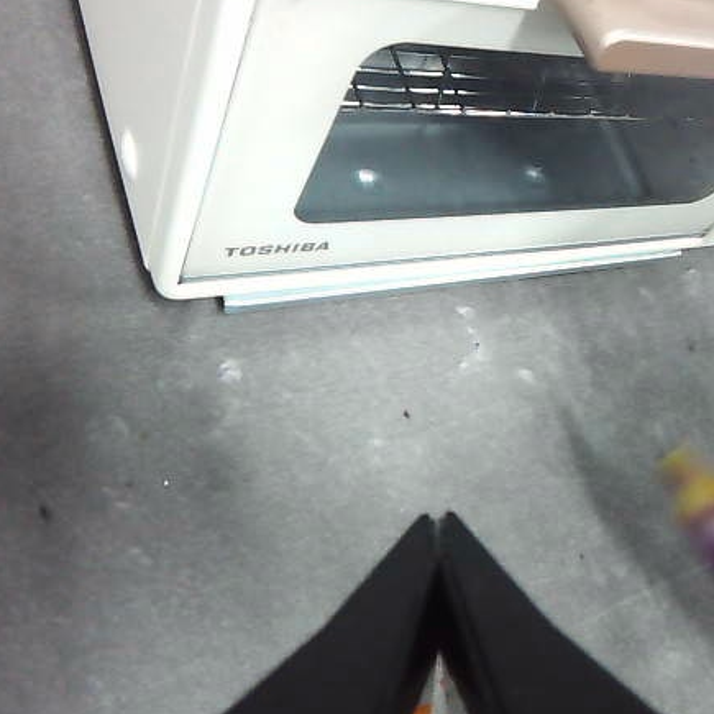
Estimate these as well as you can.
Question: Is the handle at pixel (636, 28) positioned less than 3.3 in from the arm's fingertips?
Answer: no

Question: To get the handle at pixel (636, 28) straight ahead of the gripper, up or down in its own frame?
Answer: up

